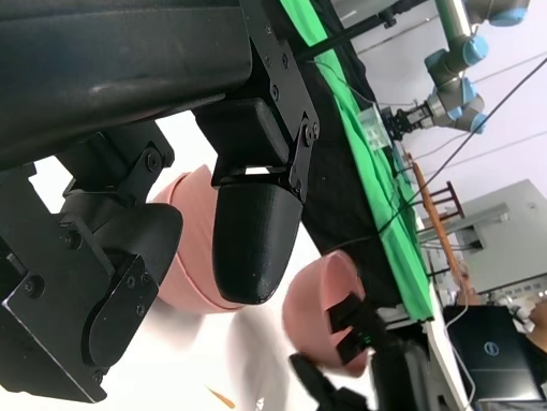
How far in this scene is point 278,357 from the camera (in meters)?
0.482

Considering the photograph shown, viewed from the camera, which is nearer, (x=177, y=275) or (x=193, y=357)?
(x=177, y=275)

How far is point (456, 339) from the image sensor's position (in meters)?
1.622

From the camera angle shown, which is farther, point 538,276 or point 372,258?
point 538,276

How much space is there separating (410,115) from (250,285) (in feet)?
4.794

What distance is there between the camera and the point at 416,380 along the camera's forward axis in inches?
12.82

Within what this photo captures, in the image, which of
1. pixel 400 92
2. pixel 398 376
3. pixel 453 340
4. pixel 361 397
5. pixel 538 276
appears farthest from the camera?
pixel 400 92

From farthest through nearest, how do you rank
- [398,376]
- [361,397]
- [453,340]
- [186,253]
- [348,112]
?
[453,340], [348,112], [361,397], [398,376], [186,253]

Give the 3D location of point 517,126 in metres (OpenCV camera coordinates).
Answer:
(1.158, -0.379, 2.032)

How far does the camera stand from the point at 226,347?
1.314 ft

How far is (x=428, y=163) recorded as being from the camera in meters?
2.124

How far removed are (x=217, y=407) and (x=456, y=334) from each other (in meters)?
1.513

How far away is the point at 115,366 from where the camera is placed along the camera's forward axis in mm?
276

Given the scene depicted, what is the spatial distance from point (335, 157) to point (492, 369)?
3.516 feet

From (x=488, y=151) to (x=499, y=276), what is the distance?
0.813 m

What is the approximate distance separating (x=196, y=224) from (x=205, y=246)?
1.6cm

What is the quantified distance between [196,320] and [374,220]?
0.823 m

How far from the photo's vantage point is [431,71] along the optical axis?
1.352 m

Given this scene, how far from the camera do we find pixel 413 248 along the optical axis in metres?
1.359

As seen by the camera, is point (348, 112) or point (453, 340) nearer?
point (348, 112)

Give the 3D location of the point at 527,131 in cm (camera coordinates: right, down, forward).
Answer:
(120.5, -35.4, 203.4)

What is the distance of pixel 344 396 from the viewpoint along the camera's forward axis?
37.5 centimetres

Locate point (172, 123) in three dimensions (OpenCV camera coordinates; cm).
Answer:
(-11.2, -9.0, 46.3)
